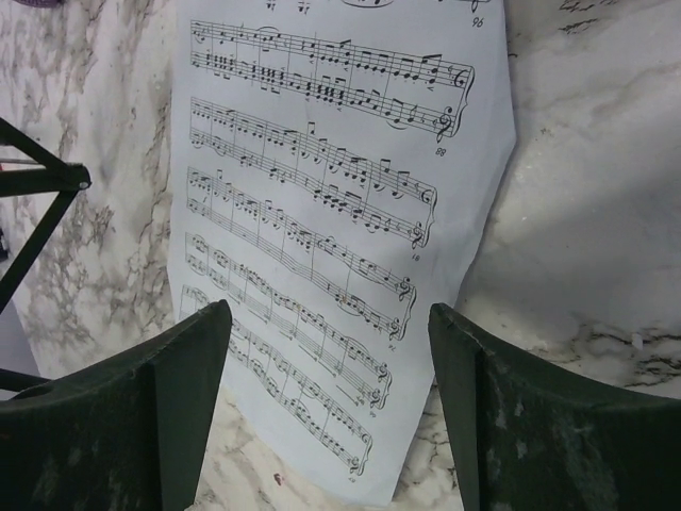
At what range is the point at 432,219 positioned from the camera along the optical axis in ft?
0.53

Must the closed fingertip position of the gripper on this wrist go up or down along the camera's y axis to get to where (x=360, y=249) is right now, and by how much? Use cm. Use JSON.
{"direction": "up", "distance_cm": 2.3}

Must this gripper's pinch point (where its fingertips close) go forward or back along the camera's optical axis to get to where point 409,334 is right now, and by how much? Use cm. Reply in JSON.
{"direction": "forward", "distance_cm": 3.3}

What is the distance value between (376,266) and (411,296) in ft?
0.07

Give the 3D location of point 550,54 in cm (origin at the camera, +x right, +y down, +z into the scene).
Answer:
(6.2, -6.1, 12.3)

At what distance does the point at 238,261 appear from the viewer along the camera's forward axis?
253mm

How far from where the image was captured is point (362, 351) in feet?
0.67

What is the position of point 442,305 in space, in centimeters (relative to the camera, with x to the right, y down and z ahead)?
(3.3, 1.6, 14.0)

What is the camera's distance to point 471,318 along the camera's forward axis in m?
0.16

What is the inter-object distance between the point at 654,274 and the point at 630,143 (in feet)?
0.13

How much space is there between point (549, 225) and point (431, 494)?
14.0cm

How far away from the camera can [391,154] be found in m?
0.17

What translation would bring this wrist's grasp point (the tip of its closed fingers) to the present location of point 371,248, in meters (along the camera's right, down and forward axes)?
(0.018, -0.024, 0.035)

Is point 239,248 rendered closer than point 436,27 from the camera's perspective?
No

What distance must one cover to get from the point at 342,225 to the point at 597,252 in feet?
0.34

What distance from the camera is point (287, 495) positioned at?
283 mm

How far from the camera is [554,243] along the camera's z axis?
0.14 meters

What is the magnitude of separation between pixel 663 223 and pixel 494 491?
0.09 metres

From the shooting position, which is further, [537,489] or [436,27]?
[436,27]

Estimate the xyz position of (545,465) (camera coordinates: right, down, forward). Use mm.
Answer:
(31, 32, 64)

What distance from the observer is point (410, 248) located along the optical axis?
0.561ft

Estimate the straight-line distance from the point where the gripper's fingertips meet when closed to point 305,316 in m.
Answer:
0.08

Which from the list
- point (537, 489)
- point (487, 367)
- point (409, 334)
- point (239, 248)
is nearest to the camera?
point (537, 489)

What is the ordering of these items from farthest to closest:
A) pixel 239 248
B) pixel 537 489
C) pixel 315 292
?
1. pixel 239 248
2. pixel 315 292
3. pixel 537 489

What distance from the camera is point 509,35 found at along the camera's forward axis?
0.424 ft

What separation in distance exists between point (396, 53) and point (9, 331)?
34.79 inches
